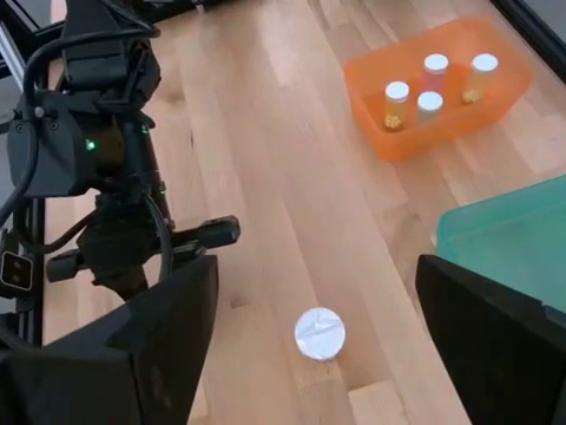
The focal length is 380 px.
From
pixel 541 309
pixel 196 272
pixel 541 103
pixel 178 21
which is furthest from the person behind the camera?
pixel 178 21

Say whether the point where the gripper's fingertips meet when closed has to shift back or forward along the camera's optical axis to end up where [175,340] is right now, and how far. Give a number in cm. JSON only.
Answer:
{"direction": "back", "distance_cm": 3.0}

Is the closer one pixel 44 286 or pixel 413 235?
pixel 413 235

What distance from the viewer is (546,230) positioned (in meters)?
0.414

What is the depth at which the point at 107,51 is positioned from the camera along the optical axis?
11.83 inches

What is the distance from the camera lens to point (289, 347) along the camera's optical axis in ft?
1.337

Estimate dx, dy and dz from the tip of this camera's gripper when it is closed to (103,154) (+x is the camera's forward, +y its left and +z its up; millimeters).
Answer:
(177, 145, 62)

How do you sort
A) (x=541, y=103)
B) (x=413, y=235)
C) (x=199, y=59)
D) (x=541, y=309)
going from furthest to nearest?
(x=199, y=59), (x=541, y=103), (x=413, y=235), (x=541, y=309)

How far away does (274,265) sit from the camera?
451mm

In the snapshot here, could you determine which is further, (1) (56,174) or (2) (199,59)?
(2) (199,59)

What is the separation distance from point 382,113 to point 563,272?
10.86 inches

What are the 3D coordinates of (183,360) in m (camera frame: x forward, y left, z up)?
(0.084, 0.022, -0.033)

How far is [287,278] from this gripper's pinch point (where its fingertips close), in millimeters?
337

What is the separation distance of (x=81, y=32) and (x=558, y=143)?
1.705 ft

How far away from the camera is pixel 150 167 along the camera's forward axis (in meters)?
0.335

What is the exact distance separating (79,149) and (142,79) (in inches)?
3.41

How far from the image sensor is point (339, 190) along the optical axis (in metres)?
0.483

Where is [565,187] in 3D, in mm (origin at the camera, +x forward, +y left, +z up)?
(391, -287, 26)

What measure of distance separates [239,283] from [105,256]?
0.171m

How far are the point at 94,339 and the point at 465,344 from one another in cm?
7.3

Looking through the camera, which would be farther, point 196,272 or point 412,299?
point 412,299

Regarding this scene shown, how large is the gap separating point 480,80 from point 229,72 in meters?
0.361

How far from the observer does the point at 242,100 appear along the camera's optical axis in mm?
576

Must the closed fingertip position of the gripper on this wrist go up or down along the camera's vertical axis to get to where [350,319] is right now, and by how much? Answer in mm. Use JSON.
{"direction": "down", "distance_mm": 96}

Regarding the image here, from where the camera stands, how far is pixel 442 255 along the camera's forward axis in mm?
412

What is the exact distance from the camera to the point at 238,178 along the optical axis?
51.4cm

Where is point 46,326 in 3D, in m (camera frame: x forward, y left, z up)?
(0.464, 0.291, -0.140)
